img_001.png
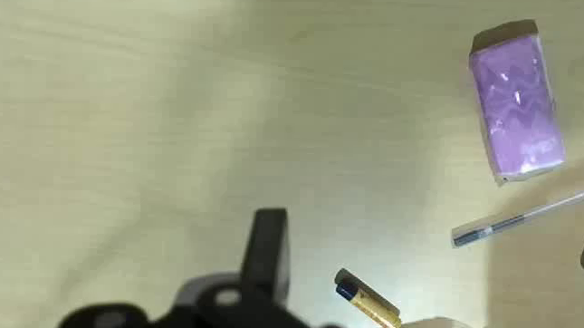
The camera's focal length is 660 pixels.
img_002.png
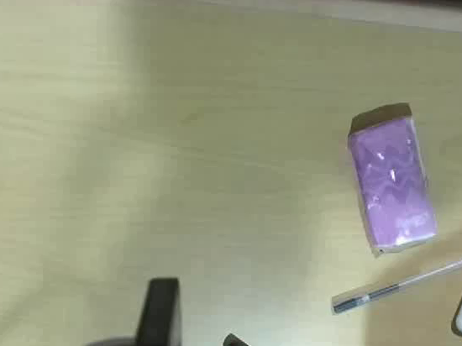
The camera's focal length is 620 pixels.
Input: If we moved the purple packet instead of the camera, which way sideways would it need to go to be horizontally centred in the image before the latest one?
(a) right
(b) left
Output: b
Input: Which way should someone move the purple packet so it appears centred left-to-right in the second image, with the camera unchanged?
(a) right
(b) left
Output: b
